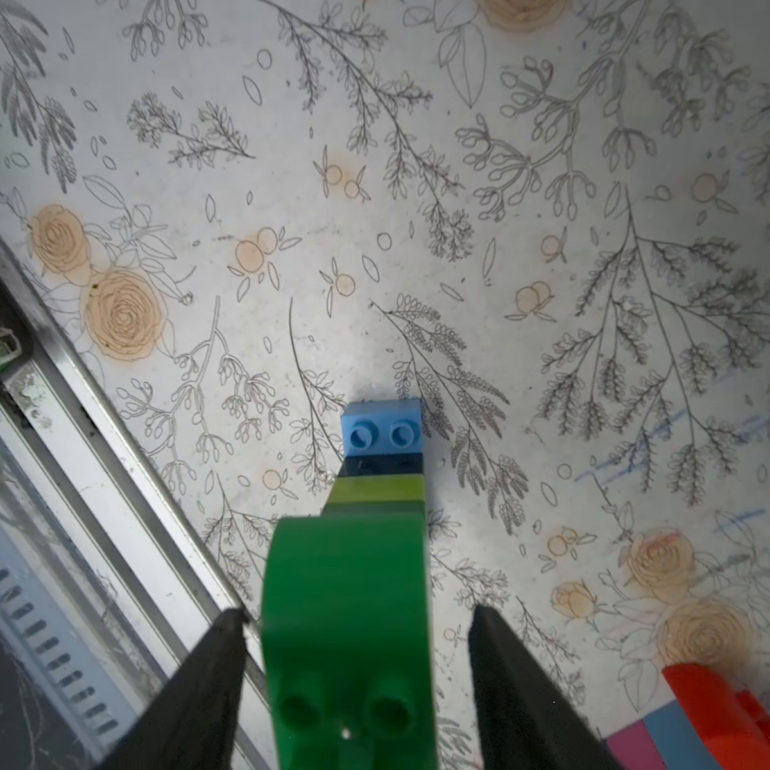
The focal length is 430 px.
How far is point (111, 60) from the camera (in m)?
0.175
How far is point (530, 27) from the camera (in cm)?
15.4
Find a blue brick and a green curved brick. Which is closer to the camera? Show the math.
Blue brick: at (383, 426), depth ≈ 16.6 cm
Green curved brick: at (344, 595), depth ≈ 7.9 cm
Comparison: 7.9 < 16.6
Closer to the camera: green curved brick
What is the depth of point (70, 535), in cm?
22.3
